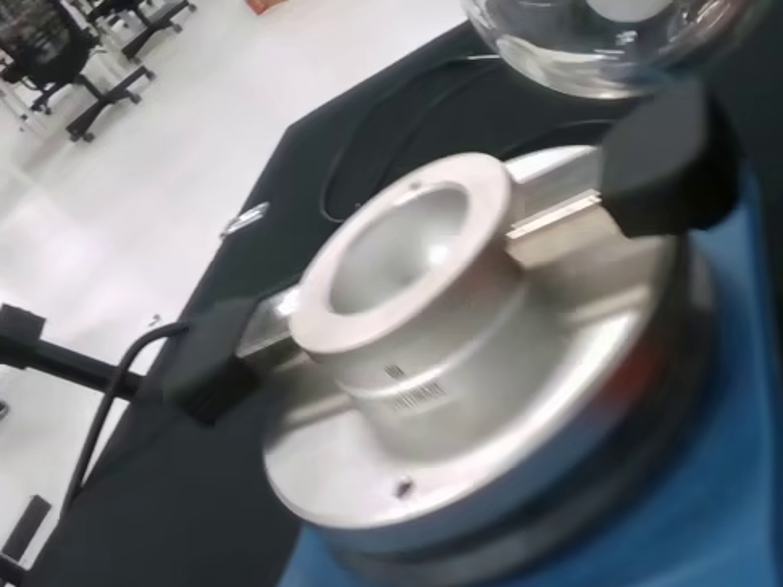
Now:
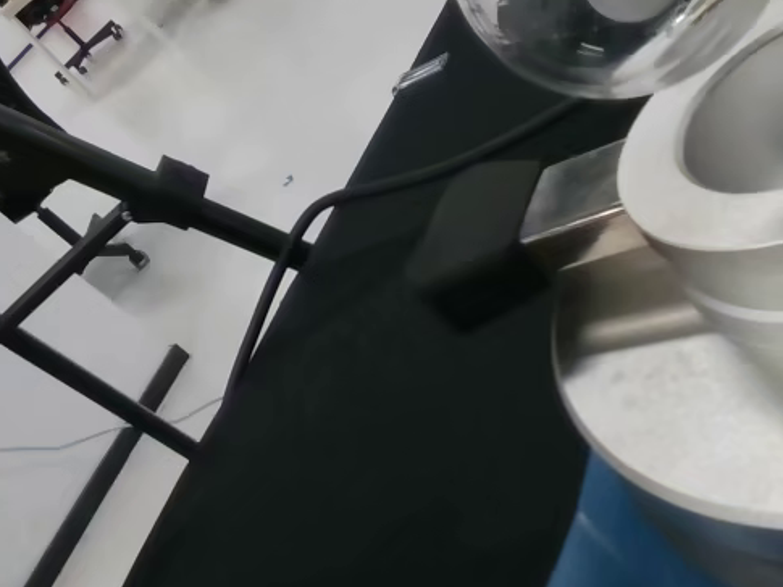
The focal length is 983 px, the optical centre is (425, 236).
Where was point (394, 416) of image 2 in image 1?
[198, 518]
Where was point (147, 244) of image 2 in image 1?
[7, 392]
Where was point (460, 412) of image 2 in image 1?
[251, 507]
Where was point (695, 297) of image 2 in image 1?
[341, 386]
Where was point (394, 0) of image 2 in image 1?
[259, 141]
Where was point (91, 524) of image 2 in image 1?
out of view
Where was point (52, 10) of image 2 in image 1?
out of view
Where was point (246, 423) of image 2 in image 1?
[74, 540]
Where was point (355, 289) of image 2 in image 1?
[176, 413]
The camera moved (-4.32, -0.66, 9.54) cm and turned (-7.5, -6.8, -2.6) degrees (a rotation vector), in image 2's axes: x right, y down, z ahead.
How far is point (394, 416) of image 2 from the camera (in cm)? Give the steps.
Match in image 1: (198, 518)
Lens distortion: small
With the camera's turn undone = (198, 518) rotated by (7.5, 6.8, 2.6) degrees = (314, 371)
Disparity in x = 314 - 394 = -80 px
Pixels from centre = 314 - 425 = -111 px
Depth = (focal length * move right - pixels from centre * move ahead) / disparity = (983 * (-4.32) - (-111) * 9.54) / (-80) = (-4246.56 - (-1058.94)) / (-80) = -3187.62 / (-80) = 39.8 cm
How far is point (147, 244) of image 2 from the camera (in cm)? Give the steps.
Match in image 1: (7, 392)
Lens distortion: small
With the camera's turn undone = (7, 392) rotated by (7.5, 6.8, 2.6) degrees = (139, 243)
Disparity in x = 139 - 147 = -8 px, too small to triangulate
Depth by eye: about 333.5 cm
